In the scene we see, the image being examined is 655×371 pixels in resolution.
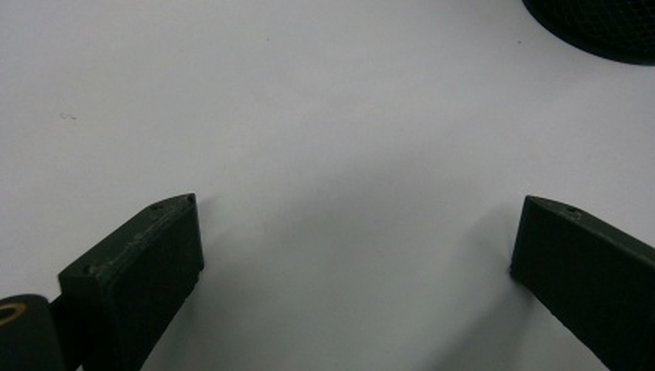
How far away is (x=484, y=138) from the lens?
121 millimetres

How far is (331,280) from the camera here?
0.332 feet

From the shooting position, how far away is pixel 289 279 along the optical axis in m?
0.10

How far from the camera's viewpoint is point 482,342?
0.306 ft

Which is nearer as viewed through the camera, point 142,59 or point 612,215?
point 612,215

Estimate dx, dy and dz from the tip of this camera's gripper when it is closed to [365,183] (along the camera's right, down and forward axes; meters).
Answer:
(0.003, -0.008, 0.001)

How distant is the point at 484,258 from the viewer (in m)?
0.10

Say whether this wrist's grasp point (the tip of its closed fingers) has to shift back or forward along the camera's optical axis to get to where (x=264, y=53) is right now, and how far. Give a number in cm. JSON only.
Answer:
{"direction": "forward", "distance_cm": 2.7}

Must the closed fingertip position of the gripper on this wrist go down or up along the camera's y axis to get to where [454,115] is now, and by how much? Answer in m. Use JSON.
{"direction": "up", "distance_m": 0.034}

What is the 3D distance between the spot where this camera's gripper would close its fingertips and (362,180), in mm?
10

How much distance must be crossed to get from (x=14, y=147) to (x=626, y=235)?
186 millimetres

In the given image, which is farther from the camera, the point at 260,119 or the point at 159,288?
the point at 260,119

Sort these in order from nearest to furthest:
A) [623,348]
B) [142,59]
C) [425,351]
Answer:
[623,348] → [425,351] → [142,59]

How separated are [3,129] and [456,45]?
0.18m

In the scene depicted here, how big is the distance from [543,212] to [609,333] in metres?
0.03

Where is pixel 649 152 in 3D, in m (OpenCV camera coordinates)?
(0.114, -0.012, 0.118)

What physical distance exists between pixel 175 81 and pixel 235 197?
0.06 metres

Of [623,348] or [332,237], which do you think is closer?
[623,348]

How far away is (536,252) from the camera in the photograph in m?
0.08

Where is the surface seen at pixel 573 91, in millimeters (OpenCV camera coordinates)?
(96, -37, 130)

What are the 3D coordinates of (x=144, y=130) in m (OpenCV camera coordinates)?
(-0.069, -0.021, 0.126)

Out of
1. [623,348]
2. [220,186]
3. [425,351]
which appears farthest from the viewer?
[220,186]

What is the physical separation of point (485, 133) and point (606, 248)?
0.216 ft

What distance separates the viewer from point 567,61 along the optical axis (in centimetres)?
13.6

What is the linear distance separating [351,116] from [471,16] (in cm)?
7.8

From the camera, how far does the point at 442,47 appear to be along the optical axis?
14.1cm

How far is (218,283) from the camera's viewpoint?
10.1cm
